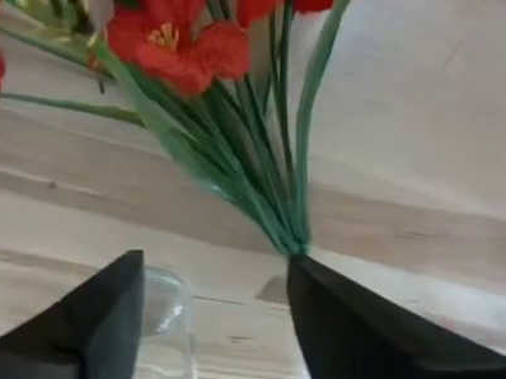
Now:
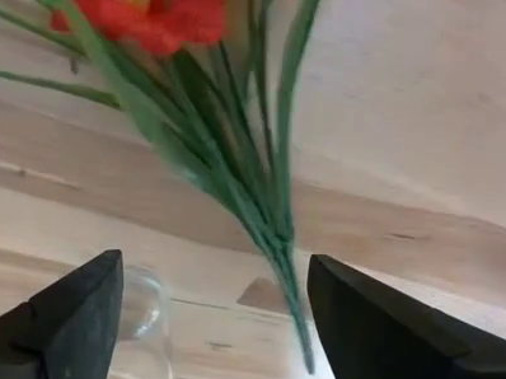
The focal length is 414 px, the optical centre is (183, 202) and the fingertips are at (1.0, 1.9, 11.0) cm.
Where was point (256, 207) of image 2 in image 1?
[274, 214]
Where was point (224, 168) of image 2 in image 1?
[245, 181]
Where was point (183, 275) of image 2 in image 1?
[204, 274]
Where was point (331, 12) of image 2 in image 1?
[349, 33]
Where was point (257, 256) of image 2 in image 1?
[275, 256]
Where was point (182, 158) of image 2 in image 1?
[204, 170]
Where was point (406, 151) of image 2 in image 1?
[420, 157]
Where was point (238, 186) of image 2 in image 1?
[258, 196]
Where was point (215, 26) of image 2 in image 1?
[241, 62]
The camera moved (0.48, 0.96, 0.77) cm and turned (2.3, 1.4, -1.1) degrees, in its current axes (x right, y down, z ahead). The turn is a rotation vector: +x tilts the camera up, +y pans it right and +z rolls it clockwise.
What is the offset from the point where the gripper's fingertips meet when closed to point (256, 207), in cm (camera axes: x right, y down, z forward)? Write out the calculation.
Same point in image 1: (274, 214)
Lens distortion: small
Without the rotation = (274, 214) rotated by (-2.3, -1.4, 1.1) degrees = (263, 232)
Parallax in y = 232 - 207 = 25 px
Pixels from centre = 232 - 202 = 30 px
Depth = (focal length * move down - pixels from centre * move ahead) / parallax = (414 * 0.96 - 30 * 0.77) / 25 = (397.44 - 23.1) / 25 = 374.34 / 25 = 15.0 cm
Right of the camera = (x - centre x) * depth / focal length = (256 - 183) * 15.0 / 414 = 2.6 cm
Down from the camera = (y - centre y) * depth / focal length = (207 - 202) * 15.0 / 414 = 0.2 cm
From the fingertips = (right, down, depth) - fingertips = (2.6, 0.2, 15.0) - (1.0, 1.9, 11.0) = (1.6, -1.7, 4.0) cm
Between the fingers? no
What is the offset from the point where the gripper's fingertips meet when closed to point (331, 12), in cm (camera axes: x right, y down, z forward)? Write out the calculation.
Same point in image 1: (349, 33)
Lens distortion: small
Without the rotation = (349, 33) rotated by (-2.3, -1.4, 1.1) degrees = (338, 57)
Parallax in y = 57 - 12 = 45 px
Pixels from centre = 57 - 202 = -145 px
Depth = (focal length * move down - pixels from centre * move ahead) / parallax = (414 * 0.96 - (-145) * 0.77) / 45 = (397.44 - (-111.65)) / 45 = 509.09 / 45 = 11.3 cm
Right of the camera = (x - centre x) * depth / focal length = (331 - 183) * 11.3 / 414 = 4.0 cm
Down from the camera = (y - centre y) * depth / focal length = (12 - 202) * 11.3 / 414 = -5.2 cm
From the fingertips = (right, down, depth) - fingertips = (4.0, -5.2, 11.3) - (1.0, 1.9, 11.0) = (3.0, -7.1, 0.3) cm
Between the fingers? no
